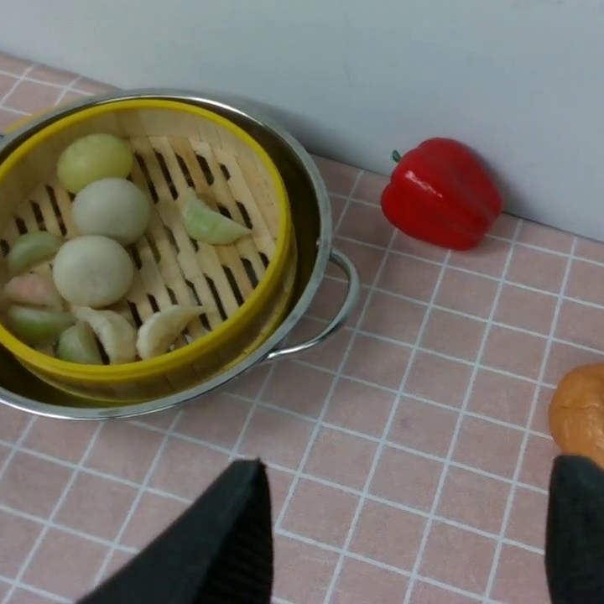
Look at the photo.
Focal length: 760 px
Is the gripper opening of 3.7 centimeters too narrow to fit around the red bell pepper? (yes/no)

Yes.

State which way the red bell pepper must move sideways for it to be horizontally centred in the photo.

Left.

